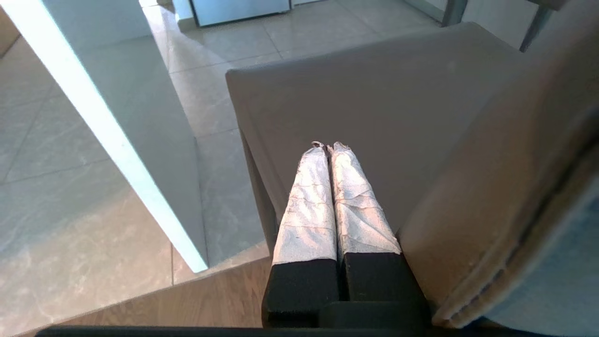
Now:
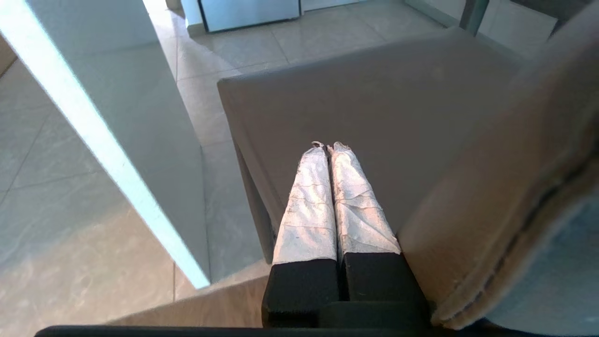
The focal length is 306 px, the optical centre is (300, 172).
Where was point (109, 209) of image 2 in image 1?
[105, 200]
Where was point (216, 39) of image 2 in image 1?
[207, 33]
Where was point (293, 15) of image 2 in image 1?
[284, 9]
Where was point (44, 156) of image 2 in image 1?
[37, 150]
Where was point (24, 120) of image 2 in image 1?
[14, 116]
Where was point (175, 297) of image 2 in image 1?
[173, 281]
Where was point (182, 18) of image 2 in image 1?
[172, 12]
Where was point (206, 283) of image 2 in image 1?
[204, 267]
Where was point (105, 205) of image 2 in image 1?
[101, 196]
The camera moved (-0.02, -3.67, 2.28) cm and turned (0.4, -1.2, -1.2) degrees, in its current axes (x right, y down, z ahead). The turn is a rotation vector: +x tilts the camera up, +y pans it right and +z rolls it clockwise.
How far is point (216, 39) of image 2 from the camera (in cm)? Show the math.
In image 1: (207, 33)
Lens distortion: small
Corrected for the turn = (207, 33) rotated by (-0.4, 1.2, 1.2) degrees = (217, 35)
Parallax in y = 35 − 39 = -4 px, too small to triangulate
Depth by eye ≈ 198.7 cm
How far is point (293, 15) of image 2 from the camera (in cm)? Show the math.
In image 1: (284, 9)
Lens distortion: small
Corrected for the turn = (284, 9) rotated by (-0.4, 1.2, 1.2) degrees = (294, 12)
Parallax in y = 12 − 15 = -3 px, too small to triangulate
Depth by eye ≈ 207.3 cm
